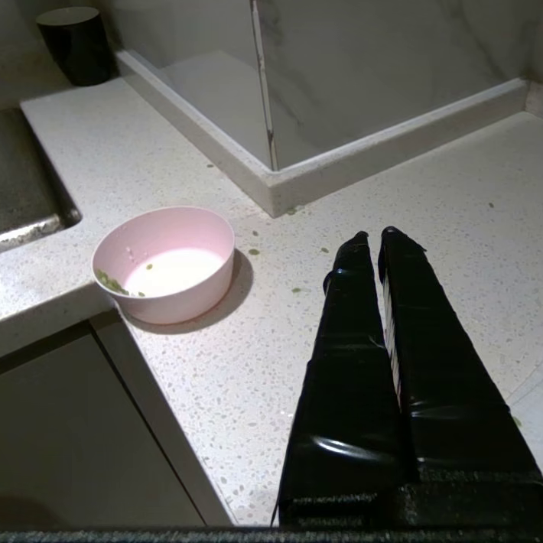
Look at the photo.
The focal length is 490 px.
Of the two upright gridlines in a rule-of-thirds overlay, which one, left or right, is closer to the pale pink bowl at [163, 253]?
Left.
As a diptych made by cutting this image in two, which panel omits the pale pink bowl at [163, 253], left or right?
Right.
